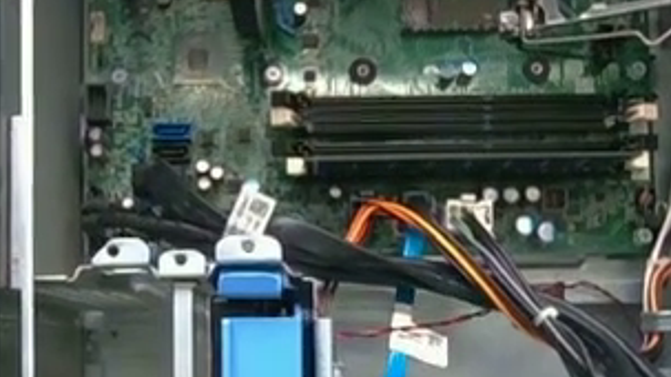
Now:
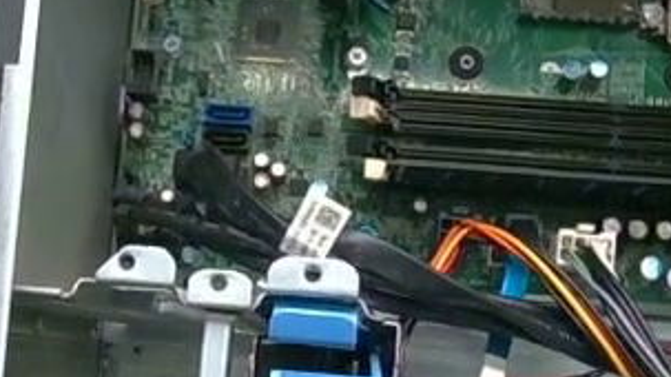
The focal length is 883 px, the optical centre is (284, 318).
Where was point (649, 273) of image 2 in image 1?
[524, 230]
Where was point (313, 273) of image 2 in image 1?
[248, 246]
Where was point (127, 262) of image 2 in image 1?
[113, 251]
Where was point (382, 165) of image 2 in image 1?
[300, 162]
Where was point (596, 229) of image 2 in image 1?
[477, 198]
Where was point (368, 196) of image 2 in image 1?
[293, 189]
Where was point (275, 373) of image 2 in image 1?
[225, 320]
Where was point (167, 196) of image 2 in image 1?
[127, 203]
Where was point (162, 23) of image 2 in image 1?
[109, 59]
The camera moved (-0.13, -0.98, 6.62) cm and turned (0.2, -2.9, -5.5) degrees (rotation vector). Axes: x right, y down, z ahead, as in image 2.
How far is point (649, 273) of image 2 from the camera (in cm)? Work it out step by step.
Same point in image 1: (524, 230)
Lens distortion: small
Corrected for the turn = (524, 230) rotated by (-0.2, 2.9, 5.5) degrees = (580, 258)
Disparity in x = 580 − 649 = -69 px
Pixels from centre = 580 − 284 = 296 px
Depth = (focal length × move right − pixels from centre × move ahead) ÷ disparity = (883 × (-0.13) − 296 × 6.62) ÷ (-69) = (-114.79 − 1959.52) ÷ (-69) = -2074.31 ÷ (-69) = 30.1 cm
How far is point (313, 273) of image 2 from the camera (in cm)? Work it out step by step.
Same point in image 1: (248, 246)
Lens distortion: small
Corrected for the turn = (248, 246) rotated by (-0.2, 2.9, 5.5) degrees = (300, 248)
Disparity in y = 248 − 273 = -25 px
Pixels from centre = 248 − 318 = -70 px
Depth = (focal length × move down − pixels from centre × move ahead) ÷ disparity = (883 × (-0.98) − (-70) × 6.62) ÷ (-25) = (-865.34 − (-463.4)) ÷ (-25) = -401.94 ÷ (-25) = 16.1 cm
